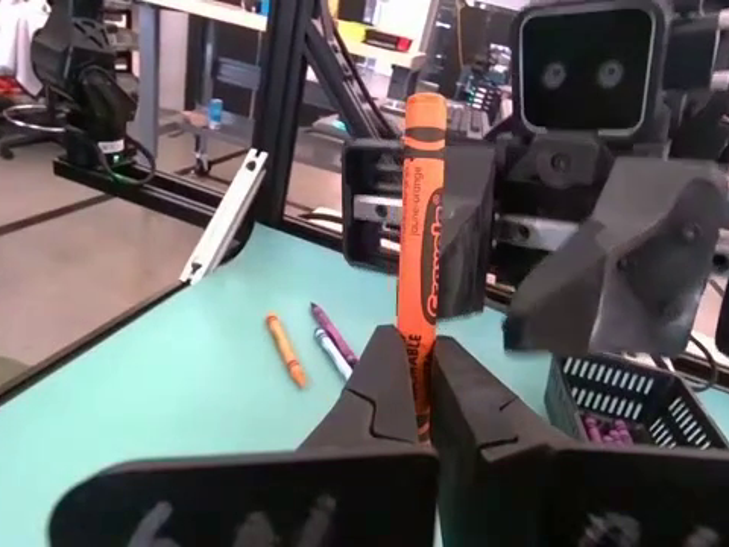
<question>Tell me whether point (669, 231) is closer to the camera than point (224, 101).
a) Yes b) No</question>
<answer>a) Yes</answer>
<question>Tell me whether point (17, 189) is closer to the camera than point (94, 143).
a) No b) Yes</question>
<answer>a) No</answer>
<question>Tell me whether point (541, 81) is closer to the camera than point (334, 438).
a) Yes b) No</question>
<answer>b) No</answer>
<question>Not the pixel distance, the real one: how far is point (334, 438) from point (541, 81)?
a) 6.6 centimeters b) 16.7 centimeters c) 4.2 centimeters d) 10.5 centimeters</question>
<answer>b) 16.7 centimeters</answer>
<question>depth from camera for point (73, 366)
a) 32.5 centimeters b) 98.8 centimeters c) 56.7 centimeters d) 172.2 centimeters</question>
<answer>a) 32.5 centimeters</answer>
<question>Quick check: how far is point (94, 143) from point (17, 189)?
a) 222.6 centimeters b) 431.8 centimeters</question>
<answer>a) 222.6 centimeters</answer>
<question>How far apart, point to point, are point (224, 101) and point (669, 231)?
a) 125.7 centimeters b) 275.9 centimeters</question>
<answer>b) 275.9 centimeters</answer>
